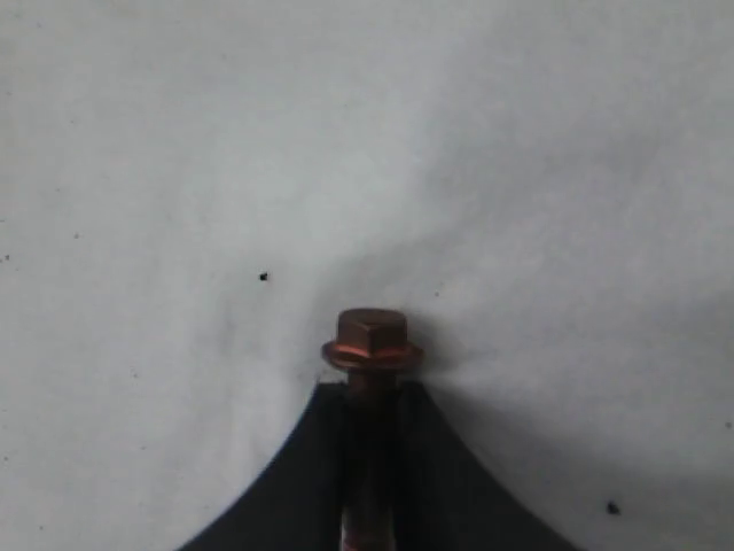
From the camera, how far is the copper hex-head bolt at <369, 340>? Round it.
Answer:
Depth: 10 cm.
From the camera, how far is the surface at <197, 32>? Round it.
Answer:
Depth: 12 cm.
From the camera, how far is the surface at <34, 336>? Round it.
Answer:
Depth: 14 cm.
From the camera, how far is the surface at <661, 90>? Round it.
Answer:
Depth: 9 cm.
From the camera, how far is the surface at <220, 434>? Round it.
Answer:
Depth: 12 cm.
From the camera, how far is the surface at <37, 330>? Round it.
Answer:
Depth: 14 cm.
